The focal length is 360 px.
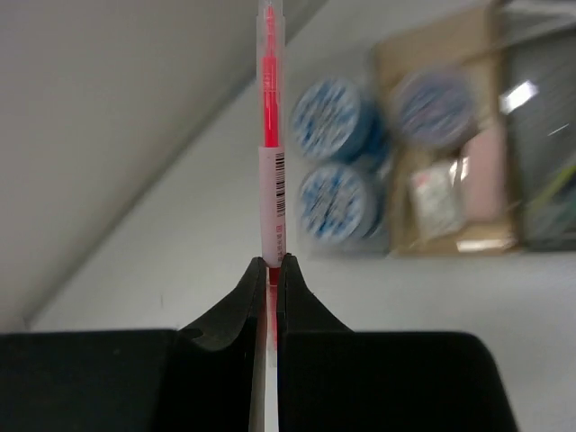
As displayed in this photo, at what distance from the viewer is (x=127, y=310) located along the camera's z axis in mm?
539

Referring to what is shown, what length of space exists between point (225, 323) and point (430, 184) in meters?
0.24

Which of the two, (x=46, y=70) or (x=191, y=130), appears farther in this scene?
(x=191, y=130)

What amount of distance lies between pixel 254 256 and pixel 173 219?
0.14 metres

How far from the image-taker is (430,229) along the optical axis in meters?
0.28

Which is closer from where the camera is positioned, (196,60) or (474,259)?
(474,259)

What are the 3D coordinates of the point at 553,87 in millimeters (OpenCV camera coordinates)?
(189, -93, 251)

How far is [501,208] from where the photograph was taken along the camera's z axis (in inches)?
9.42

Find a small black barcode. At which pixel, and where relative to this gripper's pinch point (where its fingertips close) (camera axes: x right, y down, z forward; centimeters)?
(278,184), offset (0.1, -3.1, -2.8)

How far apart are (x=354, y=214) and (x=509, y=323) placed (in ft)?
0.50

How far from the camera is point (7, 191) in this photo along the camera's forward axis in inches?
16.81

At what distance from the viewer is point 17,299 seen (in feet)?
2.33

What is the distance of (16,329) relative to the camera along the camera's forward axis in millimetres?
761

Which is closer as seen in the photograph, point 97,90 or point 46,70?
point 46,70

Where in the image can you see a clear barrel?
[268,108]

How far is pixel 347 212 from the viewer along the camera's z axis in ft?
0.85

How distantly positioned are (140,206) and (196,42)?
254mm

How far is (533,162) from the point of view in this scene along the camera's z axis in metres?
0.26

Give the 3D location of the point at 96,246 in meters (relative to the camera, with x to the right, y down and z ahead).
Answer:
(-0.318, 0.045, 0.583)
